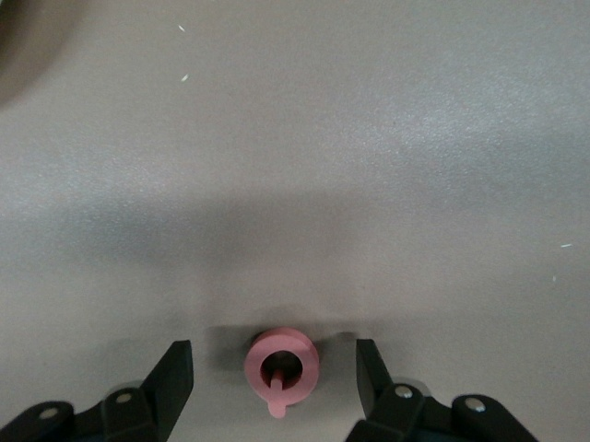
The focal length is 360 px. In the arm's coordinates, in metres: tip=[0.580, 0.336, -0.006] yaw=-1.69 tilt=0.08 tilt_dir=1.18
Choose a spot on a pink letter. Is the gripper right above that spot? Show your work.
Pink letter: pixel (281, 371)
Going straight down, the gripper lands at: (273, 352)
Error right in the picture ≈ 0.004 m
Error up in the picture ≈ -0.009 m
Picture right, in the arm's axes = (cos(yaw), sin(yaw)) = (cos(-1.69), sin(-1.69)) = (-0.119, -0.993)
Picture up, in the arm's axes = (-sin(yaw), cos(yaw)) = (0.993, -0.119)
Move = error right · picture right + error up · picture up = 0.004 · (-0.119, -0.993) + (-0.009) · (0.993, -0.119) = (-0.009, -0.003) m
Goal = tip + move = (0.580, 0.336) + (-0.009, -0.003) = (0.571, 0.333) m
Distance to move = √((-0.009)² + (-0.003)²) = 0.009 m
Lined up (within 0.02 m)? 0.009 < 0.02, so yes
